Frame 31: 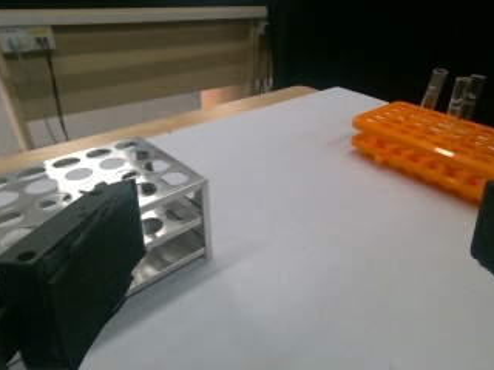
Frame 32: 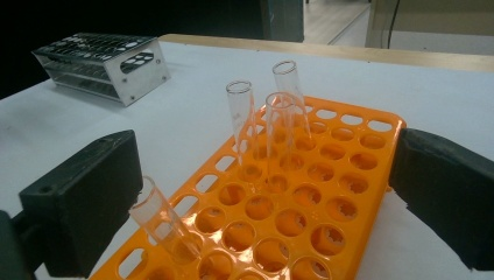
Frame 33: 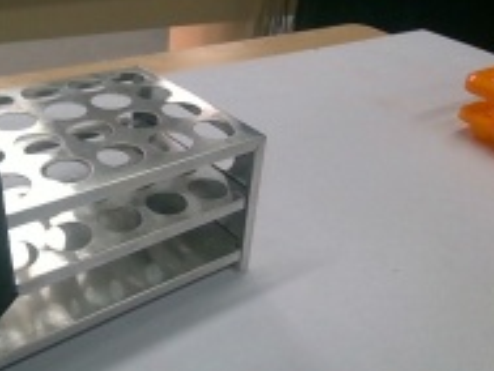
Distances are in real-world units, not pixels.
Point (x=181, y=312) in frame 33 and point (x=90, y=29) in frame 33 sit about 1.609 m from each other.
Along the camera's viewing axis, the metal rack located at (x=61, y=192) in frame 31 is 0.225 m out.
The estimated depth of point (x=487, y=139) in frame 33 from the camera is 0.451 m.
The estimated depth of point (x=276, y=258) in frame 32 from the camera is 0.137 m.
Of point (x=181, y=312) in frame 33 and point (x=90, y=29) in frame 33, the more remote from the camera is point (x=90, y=29) in frame 33.
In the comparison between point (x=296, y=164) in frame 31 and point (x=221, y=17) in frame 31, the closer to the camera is point (x=296, y=164) in frame 31.
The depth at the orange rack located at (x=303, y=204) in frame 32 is 0.161 m.
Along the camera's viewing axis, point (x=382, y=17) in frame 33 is 1.573 m out.
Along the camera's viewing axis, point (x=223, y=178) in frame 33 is 0.271 m out.
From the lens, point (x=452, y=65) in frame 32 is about 0.377 m away.
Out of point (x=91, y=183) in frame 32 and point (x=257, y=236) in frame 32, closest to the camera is point (x=91, y=183) in frame 32.
